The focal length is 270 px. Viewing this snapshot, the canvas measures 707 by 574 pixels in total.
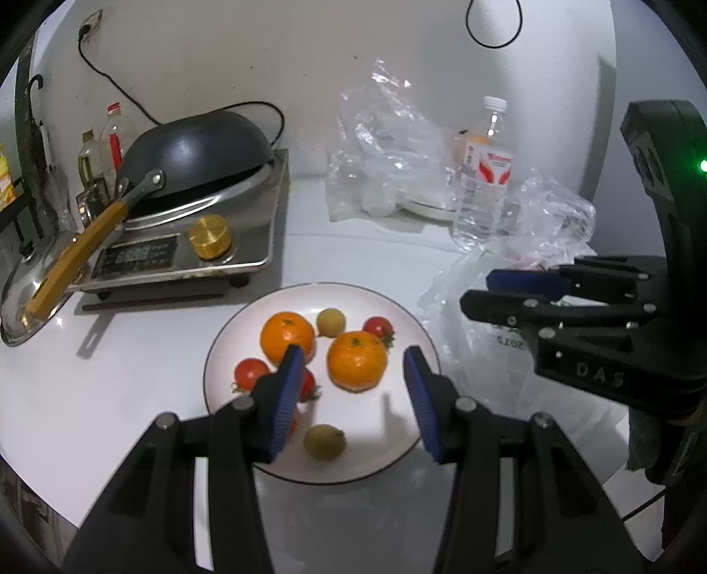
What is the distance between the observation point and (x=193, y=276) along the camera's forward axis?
22.2cm

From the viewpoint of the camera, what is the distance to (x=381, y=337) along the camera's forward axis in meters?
0.21

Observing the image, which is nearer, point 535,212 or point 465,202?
point 535,212

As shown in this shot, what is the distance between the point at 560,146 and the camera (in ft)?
1.92

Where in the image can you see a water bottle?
(484, 177)

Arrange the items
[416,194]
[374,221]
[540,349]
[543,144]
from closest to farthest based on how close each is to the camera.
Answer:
[540,349] → [416,194] → [374,221] → [543,144]

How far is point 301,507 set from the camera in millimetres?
131

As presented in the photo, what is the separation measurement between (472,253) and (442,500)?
9.97 inches

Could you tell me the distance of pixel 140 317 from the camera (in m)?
0.25

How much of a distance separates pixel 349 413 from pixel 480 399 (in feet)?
0.36

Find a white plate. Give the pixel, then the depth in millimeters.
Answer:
(367, 420), 178 millimeters

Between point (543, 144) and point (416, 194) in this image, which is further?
point (543, 144)

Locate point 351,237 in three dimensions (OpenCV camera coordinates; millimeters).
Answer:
(1, -70, 391)

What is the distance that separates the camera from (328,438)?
14.8cm

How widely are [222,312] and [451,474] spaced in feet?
0.86

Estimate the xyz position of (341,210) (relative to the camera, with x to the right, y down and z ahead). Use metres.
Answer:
(-0.015, -0.122, 0.427)

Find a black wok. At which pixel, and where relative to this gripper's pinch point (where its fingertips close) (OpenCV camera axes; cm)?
[199,177], offset (-20.3, -18.0, 17.1)

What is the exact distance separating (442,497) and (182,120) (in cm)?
53.2

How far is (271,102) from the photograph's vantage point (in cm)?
48.2

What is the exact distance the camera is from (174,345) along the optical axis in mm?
226
